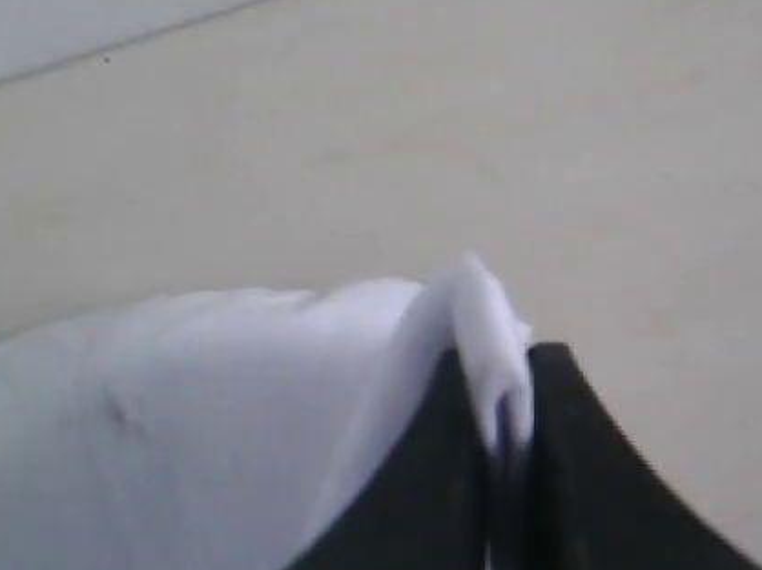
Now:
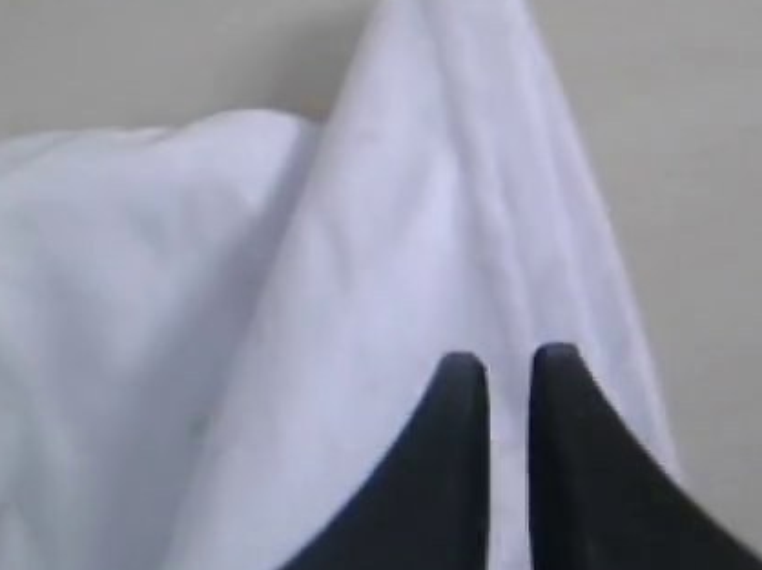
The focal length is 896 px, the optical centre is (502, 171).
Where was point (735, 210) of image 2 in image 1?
out of view
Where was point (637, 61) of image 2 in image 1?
[740, 279]
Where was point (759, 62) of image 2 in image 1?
out of view
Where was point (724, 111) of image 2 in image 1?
out of view
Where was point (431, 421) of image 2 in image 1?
on the gripper
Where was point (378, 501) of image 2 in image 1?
on the gripper
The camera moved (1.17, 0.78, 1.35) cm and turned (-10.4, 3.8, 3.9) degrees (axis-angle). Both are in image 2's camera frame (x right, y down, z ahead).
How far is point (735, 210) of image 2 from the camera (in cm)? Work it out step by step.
Match in image 1: out of view, so can't triangulate
Depth ≈ 18.8 cm
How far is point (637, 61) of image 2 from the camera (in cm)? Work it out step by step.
Match in image 1: (740, 279)
Lens distortion: small
Corrected for the turn = (740, 279) rotated by (10.4, -3.8, -3.9) degrees = (678, 101)
Disparity in x = 678 - 637 = 41 px
Pixels from centre = 678 - 502 = 176 px
Depth = (focal length × move right - pixels from centre × move ahead) / disparity = (896 × 1.17 - 176 × 1.35) / 41 = (1048.32 - 237.6) / 41 = 810.72 / 41 = 19.8 cm
